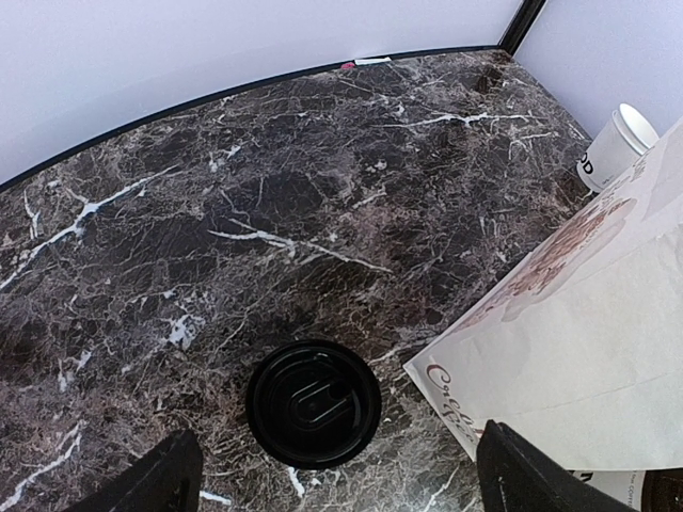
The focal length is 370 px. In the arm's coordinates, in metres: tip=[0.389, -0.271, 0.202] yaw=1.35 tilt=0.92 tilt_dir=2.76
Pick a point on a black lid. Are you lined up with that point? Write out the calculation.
Black lid: pixel (314, 399)
Spot straight below the gripper: (295, 441)
Gap right in the image ≈ 0.015 m
Gap up in the image ≈ 0.030 m
Image right, in the arm's axes = (cos(yaw), sin(yaw)) = (cos(1.35), sin(1.35)) = (0.219, 0.976)
Image up, in the arm's axes = (-sin(yaw), cos(yaw)) = (-0.976, 0.219)
Move = gap right · image right + gap up · image up = 0.015 · (0.219, 0.976) + 0.030 · (-0.976, 0.219) = (-0.026, 0.021) m
New position = tip + move = (0.389, -0.271) + (-0.026, 0.021) = (0.363, -0.250) m
Distance to move = √((-0.026)² + 0.021²) = 0.033 m
Lined up (within 0.02 m)? 0.033 ≥ 0.02, so no
